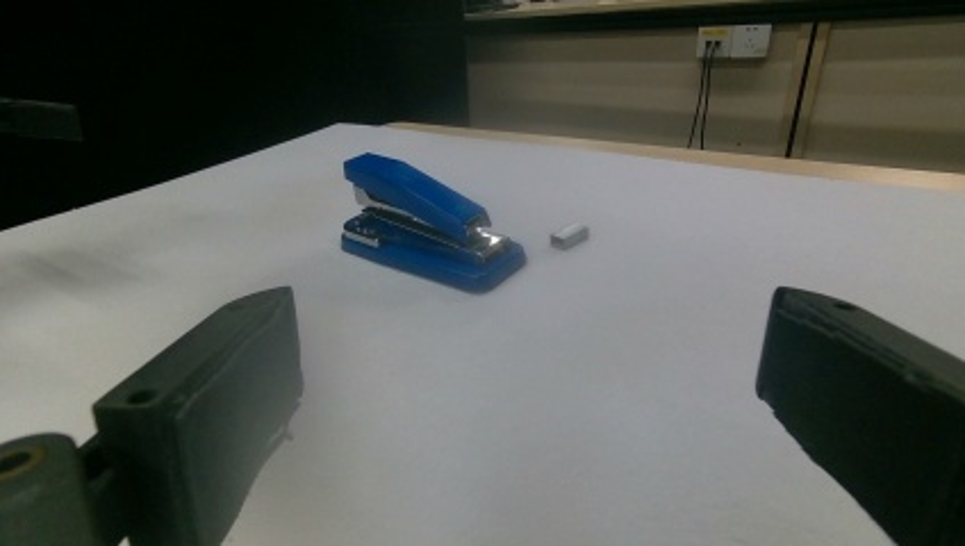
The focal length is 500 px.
The blue stapler sits 311 mm from the camera.
In reality, the blue stapler is 57 mm wide.
As far as I can tell, the small grey staple block is 317 mm from the camera.
